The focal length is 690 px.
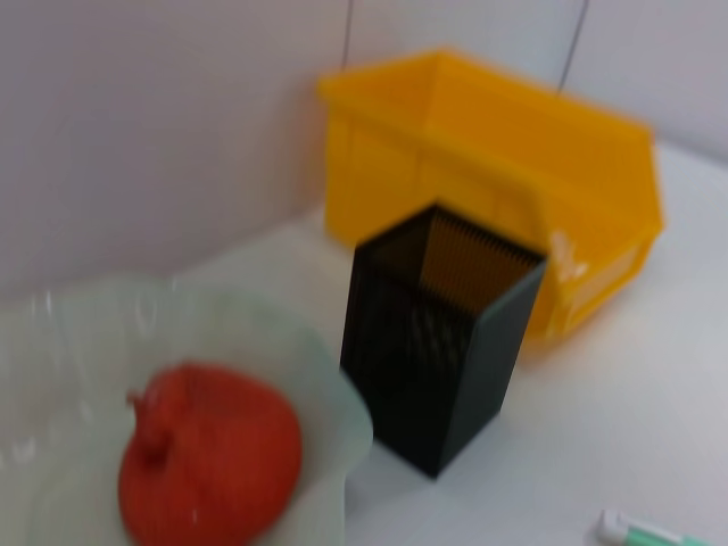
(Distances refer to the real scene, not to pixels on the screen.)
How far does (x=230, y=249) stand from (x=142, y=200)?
0.304ft

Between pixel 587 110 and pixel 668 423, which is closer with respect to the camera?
pixel 668 423

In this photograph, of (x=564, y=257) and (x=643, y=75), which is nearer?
(x=564, y=257)

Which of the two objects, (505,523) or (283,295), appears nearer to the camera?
(505,523)

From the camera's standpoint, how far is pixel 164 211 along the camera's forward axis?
1.527 feet

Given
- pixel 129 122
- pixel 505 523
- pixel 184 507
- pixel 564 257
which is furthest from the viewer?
pixel 564 257

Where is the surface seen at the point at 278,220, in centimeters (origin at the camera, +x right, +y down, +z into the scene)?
(-6.4, -4.6, 56.0)

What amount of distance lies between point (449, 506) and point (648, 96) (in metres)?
0.61

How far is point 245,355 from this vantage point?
38.2 cm

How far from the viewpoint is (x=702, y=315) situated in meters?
0.51

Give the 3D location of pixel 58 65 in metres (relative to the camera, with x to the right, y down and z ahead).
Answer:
(-0.156, -0.111, 0.366)

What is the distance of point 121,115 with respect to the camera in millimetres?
408

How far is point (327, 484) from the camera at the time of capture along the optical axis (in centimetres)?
29.5

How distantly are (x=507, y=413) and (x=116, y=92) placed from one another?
29.3 centimetres

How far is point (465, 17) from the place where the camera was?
24.75 inches

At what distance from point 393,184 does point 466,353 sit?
0.629 feet

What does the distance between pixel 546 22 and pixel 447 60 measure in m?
0.25

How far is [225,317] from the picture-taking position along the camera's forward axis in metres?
0.39

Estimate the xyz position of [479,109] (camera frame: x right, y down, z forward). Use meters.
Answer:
(0.096, -0.131, 0.547)

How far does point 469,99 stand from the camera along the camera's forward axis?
0.55 metres

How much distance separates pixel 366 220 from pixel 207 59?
0.16 metres

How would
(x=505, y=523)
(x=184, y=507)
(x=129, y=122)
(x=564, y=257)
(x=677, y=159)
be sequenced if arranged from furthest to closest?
(x=677, y=159) → (x=564, y=257) → (x=129, y=122) → (x=505, y=523) → (x=184, y=507)

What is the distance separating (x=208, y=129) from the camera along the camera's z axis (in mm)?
462
